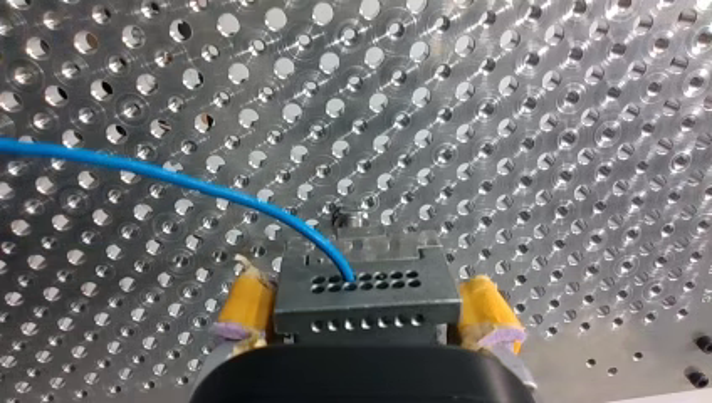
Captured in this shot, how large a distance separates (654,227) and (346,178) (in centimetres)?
17.0

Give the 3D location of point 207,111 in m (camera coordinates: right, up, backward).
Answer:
(-0.068, 0.047, -0.230)

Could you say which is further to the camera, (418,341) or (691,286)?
(691,286)

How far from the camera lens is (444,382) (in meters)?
0.08

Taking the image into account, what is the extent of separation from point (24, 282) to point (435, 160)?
0.22 m

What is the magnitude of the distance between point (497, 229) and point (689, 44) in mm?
121

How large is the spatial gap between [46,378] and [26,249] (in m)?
0.09

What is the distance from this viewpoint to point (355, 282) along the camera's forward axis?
4.63 inches

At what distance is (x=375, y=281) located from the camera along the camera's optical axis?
11.8cm

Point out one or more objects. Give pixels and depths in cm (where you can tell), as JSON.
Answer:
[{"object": "grey connector", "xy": [360, 284], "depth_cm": 11.7}, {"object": "blue cable", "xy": [165, 175]}, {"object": "perforated table", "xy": [544, 126], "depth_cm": 24.5}]

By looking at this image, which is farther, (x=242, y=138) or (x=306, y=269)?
(x=242, y=138)

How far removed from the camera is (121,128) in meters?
0.23

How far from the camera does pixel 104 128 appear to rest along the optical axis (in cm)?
23.0

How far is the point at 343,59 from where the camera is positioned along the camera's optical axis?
22.4 centimetres

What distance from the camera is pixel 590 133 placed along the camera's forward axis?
0.25m

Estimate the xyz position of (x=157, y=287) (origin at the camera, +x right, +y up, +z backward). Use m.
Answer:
(-0.107, -0.039, -0.270)

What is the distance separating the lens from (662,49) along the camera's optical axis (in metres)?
0.23
